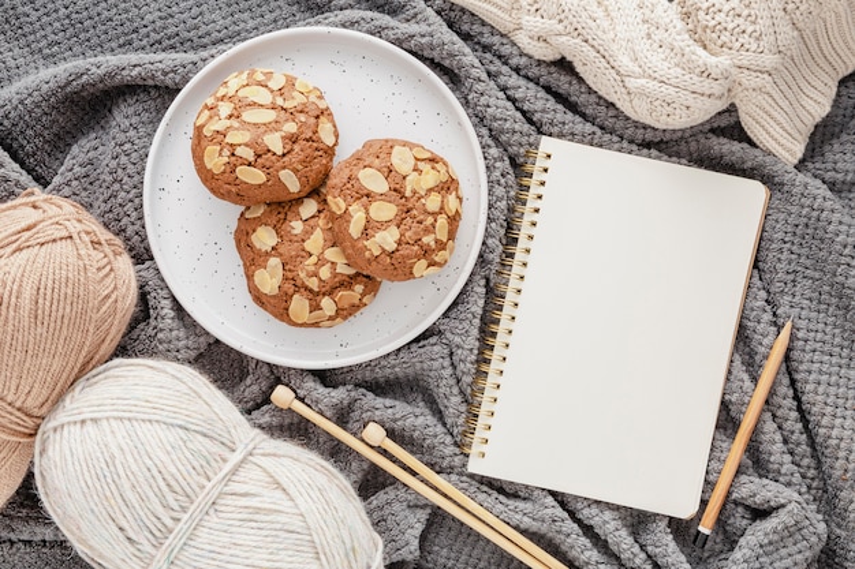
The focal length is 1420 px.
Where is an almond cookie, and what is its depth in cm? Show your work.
Location: (264, 138)
Edges: (193, 158), (333, 119)
Size in the image = √((333 - 193)² + (158 - 119)²) = 145 px
Actual size ≈ 8.5 cm
Depth = focal length · actual size / size in the image = 1420 · 8.5 / 145 = 83.2 cm
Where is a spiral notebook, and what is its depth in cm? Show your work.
Location: (613, 328)
Edges: (575, 494), (652, 161)
Size in the image = √((652 - 575)² + (494 - 161)²) = 342 px
Actual size ≈ 21.4 cm
Depth = focal length · actual size / size in the image = 1420 · 21.4 / 342 = 88.9 cm
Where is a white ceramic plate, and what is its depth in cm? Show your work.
Location: (359, 115)
Edges: (201, 322), (425, 66)
Size in the image = √((425 - 201)² + (322 - 66)²) = 340 px
Actual size ≈ 21.2 cm
Depth = focal length · actual size / size in the image = 1420 · 21.2 / 340 = 88.5 cm
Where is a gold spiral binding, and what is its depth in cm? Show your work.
Location: (504, 306)
Edges: (471, 453), (537, 150)
Size in the image = √((537 - 471)² + (453 - 150)²) = 310 px
Actual size ≈ 19.5 cm
Depth = focal length · actual size / size in the image = 1420 · 19.5 / 310 = 89.3 cm
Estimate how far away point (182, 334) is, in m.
0.891
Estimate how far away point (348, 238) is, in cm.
82.6
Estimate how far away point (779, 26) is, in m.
0.850
